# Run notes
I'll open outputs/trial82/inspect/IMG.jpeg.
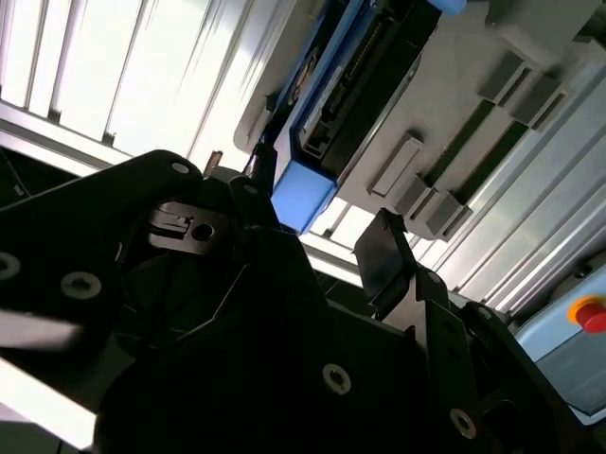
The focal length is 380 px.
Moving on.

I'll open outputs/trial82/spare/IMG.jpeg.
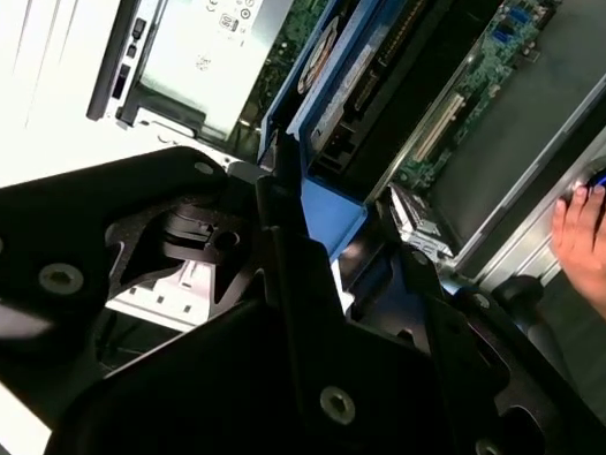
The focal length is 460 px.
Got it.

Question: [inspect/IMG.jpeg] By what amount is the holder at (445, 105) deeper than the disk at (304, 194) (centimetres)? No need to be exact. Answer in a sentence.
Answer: From the camera, the holder at (445, 105) is more distant than the disk at (304, 194) by 14 cm.

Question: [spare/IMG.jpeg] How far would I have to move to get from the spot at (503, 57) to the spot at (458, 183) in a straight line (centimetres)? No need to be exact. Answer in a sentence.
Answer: The Euclidean distance from the spot at (503, 57) to the spot at (458, 183) measures 14 cm.

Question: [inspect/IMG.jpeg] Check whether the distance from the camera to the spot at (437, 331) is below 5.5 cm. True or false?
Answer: False

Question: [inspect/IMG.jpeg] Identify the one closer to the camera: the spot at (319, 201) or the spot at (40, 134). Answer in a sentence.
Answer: Checking the spot at (319, 201) against the spot at (40, 134), the one with less depth is the spot at (319, 201).

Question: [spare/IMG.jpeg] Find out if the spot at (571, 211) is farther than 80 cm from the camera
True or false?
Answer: False

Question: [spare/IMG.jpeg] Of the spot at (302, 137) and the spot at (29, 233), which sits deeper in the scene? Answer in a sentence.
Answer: Between the spot at (302, 137) and the spot at (29, 233), the object deeper in the scene is the spot at (302, 137).

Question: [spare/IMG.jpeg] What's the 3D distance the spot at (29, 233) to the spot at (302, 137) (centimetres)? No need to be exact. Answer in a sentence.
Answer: The segment joining the spot at (29, 233) and the spot at (302, 137) has a length of 10 cm.

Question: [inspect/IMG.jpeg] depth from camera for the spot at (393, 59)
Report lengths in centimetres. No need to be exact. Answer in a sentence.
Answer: Relative to the camera, the spot at (393, 59) sits at a depth of 13 cm.

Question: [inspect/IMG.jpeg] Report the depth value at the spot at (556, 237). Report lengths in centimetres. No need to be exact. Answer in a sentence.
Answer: Along the camera's viewing axis, the spot at (556, 237) is 37 cm out.

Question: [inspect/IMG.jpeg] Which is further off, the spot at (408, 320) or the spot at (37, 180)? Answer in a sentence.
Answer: Of the spot at (408, 320) and the spot at (37, 180), the more remote from the camera is the spot at (37, 180).

